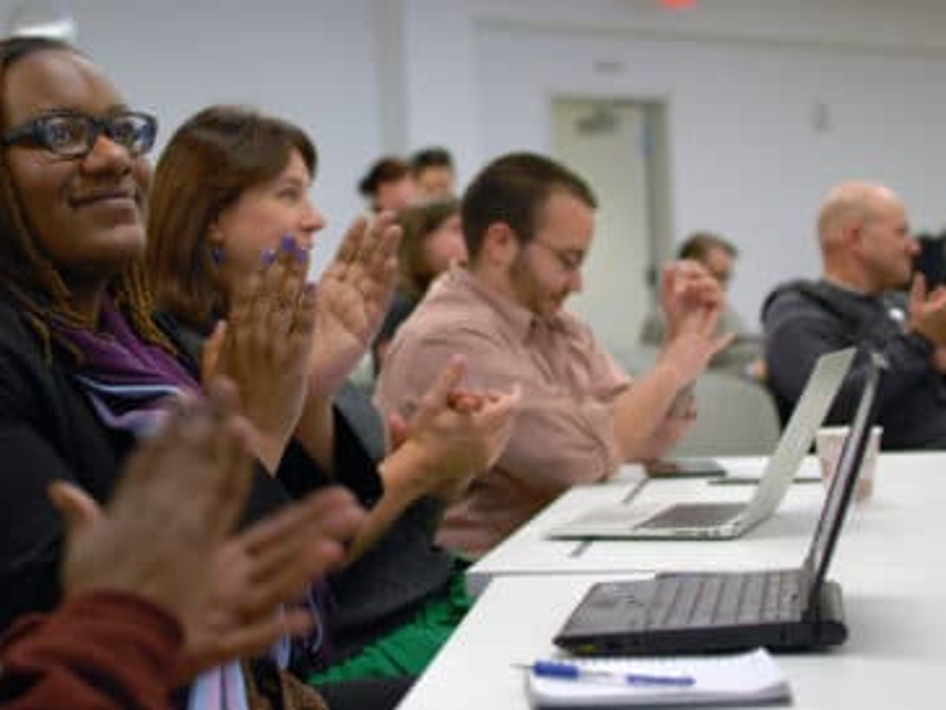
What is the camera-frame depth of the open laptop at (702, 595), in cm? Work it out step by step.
Edge pixels: (555, 643), (884, 363)
Real span across the line of sight ≈ 40.1 cm
Span in the image = sqrt((884 - 555)^2 + (643 - 363)^2) = 432 px
Focal length ≈ 1440 px
Distance = focal length * real span / span in the image = 1440 * 40.1 / 432 = 133.7 cm
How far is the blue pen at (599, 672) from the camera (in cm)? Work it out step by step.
Edge pixels: (526, 667), (695, 680)
Real span across the line of sight ≈ 13.8 cm
Span in the image = sqrt((695 - 526)^2 + (680 - 667)^2) = 169 px
Distance = focal length * real span / span in the image = 1440 * 13.8 / 169 = 117.6 cm
